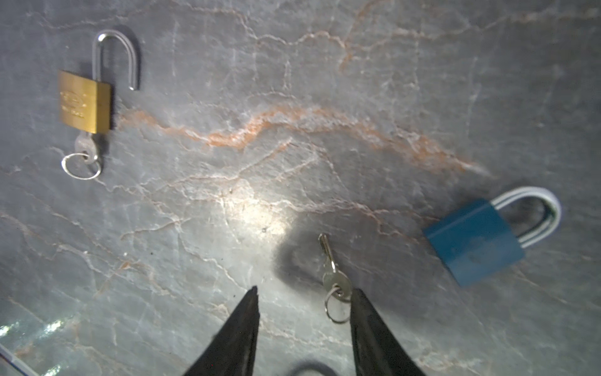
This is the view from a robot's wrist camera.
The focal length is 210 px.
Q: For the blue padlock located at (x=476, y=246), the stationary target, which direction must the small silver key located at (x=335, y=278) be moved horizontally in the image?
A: right
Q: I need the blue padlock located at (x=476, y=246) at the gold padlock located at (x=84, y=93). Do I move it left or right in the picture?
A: left
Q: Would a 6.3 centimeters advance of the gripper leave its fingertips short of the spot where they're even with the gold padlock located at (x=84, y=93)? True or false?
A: false
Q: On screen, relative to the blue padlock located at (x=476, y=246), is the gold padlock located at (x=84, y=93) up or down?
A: up
